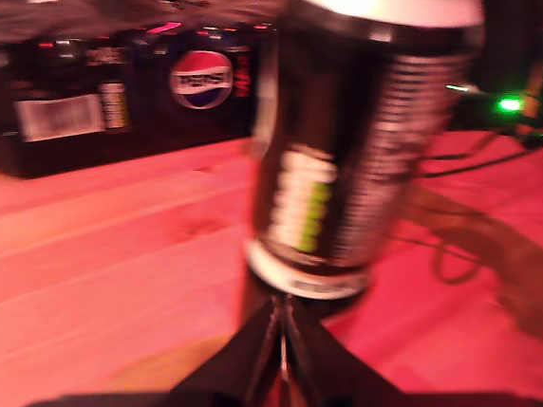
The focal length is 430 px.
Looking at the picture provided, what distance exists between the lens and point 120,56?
0.375m

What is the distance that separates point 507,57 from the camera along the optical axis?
0.328 metres

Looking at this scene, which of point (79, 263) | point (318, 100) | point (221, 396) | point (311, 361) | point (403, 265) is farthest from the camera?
point (403, 265)

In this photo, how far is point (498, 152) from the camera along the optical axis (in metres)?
0.538

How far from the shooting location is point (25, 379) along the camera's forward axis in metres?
0.244

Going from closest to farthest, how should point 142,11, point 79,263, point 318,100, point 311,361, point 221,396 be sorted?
point 221,396, point 311,361, point 318,100, point 79,263, point 142,11

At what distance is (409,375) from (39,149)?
34.7cm

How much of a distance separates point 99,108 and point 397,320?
1.009ft

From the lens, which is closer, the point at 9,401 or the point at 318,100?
the point at 318,100

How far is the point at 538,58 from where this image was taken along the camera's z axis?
32.5 centimetres

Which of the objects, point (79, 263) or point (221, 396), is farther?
point (79, 263)

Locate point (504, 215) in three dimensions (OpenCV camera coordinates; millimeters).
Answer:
(232, 12, 432)

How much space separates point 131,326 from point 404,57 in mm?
241

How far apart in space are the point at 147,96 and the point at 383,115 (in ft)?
1.068

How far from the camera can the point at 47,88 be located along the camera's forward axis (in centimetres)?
35.6

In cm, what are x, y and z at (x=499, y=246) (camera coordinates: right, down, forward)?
(20.7, 3.9, 39.2)

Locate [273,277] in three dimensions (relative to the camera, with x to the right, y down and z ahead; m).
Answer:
(0.001, 0.032, 0.182)

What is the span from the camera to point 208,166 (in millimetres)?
440

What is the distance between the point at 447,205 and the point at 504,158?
150mm

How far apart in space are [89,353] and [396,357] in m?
0.197

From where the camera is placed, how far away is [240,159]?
45.9 cm

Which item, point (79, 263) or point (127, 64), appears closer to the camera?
point (79, 263)

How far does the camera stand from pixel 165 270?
322mm
